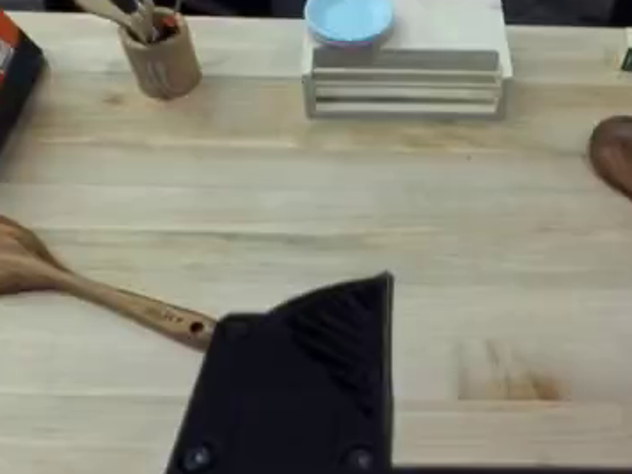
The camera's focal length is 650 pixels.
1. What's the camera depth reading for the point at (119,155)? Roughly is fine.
Somewhere near 59 cm.
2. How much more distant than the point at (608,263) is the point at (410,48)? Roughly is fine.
Close to 8 cm.
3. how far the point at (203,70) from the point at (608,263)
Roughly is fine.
It comes to 42 cm.
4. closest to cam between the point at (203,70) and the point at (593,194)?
That would be the point at (593,194).
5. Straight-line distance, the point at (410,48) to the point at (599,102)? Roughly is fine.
It comes to 19 cm.
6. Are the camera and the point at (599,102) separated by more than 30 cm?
Yes
